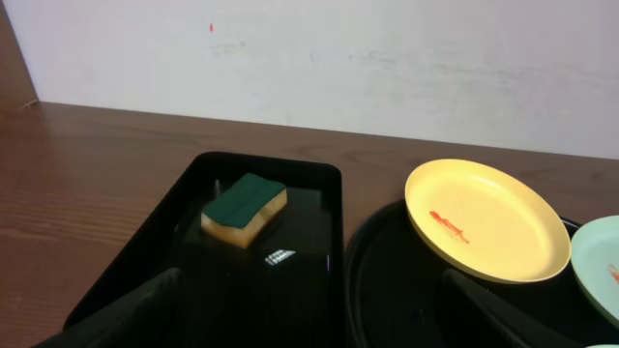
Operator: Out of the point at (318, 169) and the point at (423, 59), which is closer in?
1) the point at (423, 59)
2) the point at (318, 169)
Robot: 2
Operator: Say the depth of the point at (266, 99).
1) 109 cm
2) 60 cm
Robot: 2
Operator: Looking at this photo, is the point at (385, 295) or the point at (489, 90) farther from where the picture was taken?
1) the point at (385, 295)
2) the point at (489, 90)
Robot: 2
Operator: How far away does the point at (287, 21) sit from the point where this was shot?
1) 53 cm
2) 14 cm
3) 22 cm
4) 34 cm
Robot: 1
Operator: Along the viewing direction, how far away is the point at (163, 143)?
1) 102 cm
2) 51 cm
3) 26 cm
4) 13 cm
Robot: 2
